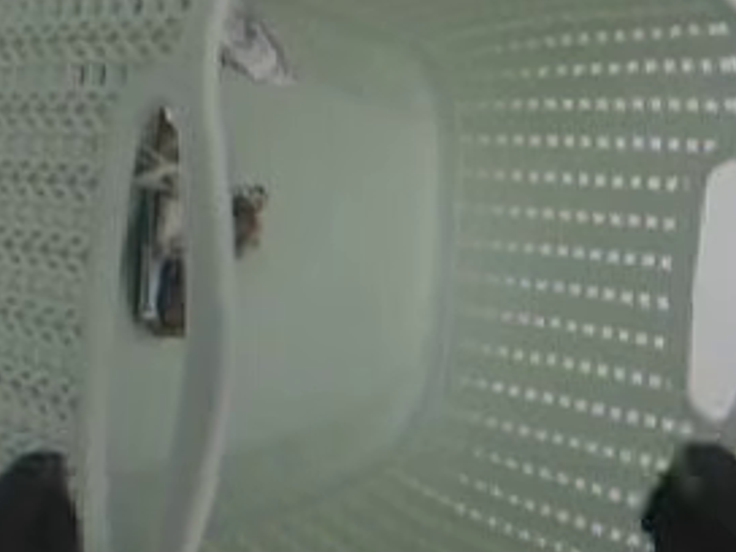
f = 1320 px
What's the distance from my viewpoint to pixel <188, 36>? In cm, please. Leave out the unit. 18.0
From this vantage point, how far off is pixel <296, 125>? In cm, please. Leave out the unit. 33.3
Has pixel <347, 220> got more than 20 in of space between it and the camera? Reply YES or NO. NO.
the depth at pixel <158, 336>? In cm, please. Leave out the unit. 29.3
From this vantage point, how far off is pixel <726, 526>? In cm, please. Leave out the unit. 10.0
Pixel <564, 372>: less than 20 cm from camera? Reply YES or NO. NO.
